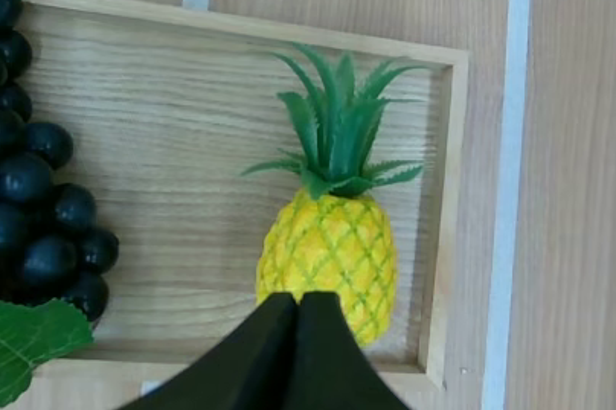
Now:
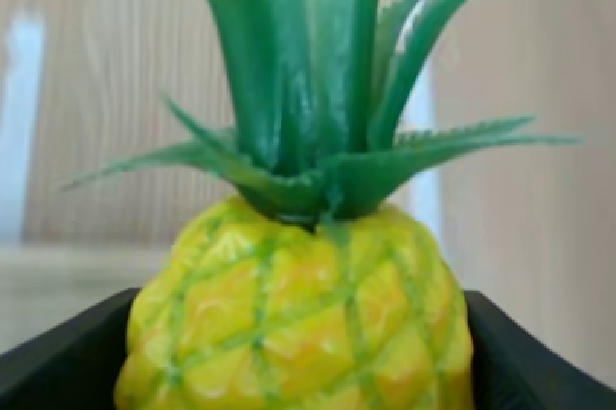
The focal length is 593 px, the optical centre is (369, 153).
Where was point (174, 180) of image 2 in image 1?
out of view
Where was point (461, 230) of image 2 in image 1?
[544, 49]
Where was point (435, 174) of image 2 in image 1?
[528, 0]
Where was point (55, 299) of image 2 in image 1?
[237, 57]
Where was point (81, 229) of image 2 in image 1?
[252, 9]
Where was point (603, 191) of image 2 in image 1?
out of view
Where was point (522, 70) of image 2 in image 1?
out of view
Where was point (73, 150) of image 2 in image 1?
out of view
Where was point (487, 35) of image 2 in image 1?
out of view
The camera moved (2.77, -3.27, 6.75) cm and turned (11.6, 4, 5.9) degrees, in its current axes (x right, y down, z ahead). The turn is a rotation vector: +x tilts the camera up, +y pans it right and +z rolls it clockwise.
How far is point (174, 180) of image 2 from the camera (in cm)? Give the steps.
Match in image 1: out of view, so can't triangulate
Depth ≈ 23.4 cm
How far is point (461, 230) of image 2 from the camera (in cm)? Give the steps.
Match in image 1: (544, 49)
Lens distortion: small
Without the rotation = (544, 49) rotated by (-11.6, -4, -5.9) degrees = (492, 156)
Disparity in y = 156 − 230 = -74 px
Pixels from centre = 156 − 153 = 3 px
Depth = (focal length × move down − pixels from centre × move ahead) ÷ disparity = (593 × (-3.27) − 3 × 6.75) ÷ (-74) = (-1939.11 − 20.25) ÷ (-74) = -1959.36 ÷ (-74) = 26.5 cm
